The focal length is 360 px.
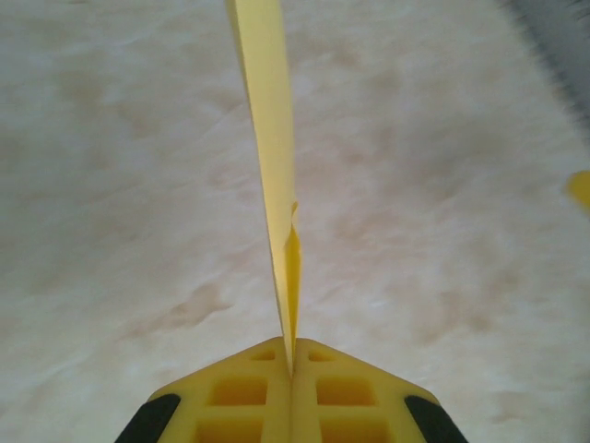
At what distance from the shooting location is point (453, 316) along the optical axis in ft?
1.185

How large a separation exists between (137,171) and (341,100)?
9.07 inches

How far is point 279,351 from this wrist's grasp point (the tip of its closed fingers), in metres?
0.010

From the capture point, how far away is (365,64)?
17.09 inches

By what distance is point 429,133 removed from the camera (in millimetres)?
430

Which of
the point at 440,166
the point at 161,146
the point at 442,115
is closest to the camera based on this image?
the point at 161,146

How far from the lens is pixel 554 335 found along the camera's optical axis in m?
0.392

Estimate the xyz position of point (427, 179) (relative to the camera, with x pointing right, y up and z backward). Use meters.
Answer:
(0.155, 0.051, -0.407)

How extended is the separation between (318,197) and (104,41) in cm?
25.2

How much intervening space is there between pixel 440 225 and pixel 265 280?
0.204 meters

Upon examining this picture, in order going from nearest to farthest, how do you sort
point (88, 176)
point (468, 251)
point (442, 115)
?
point (88, 176) → point (468, 251) → point (442, 115)

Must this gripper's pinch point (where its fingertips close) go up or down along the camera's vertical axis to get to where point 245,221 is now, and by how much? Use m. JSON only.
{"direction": "up", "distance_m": 0.037}

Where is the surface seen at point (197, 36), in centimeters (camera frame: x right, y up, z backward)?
(-9.5, 19.5, -37.4)

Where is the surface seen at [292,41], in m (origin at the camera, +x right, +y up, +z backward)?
(0.004, 0.207, -0.410)

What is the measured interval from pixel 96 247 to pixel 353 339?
22.9cm

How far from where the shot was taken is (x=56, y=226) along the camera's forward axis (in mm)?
280

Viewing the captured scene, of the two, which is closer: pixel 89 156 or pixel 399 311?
pixel 89 156

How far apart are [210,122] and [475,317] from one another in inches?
12.95

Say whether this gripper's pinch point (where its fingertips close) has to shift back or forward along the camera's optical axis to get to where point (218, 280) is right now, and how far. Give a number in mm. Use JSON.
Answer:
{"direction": "forward", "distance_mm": 210}

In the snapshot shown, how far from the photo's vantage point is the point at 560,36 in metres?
0.580

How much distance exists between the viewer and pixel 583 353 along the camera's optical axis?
1.298 ft

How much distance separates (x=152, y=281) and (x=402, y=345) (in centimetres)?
22.9

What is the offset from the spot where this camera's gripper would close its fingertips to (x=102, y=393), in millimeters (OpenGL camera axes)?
(-133, -86, -161)

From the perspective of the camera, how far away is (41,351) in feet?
0.827

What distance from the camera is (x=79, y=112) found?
312mm

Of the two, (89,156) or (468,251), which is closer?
(89,156)

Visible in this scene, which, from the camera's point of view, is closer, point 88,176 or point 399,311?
point 88,176
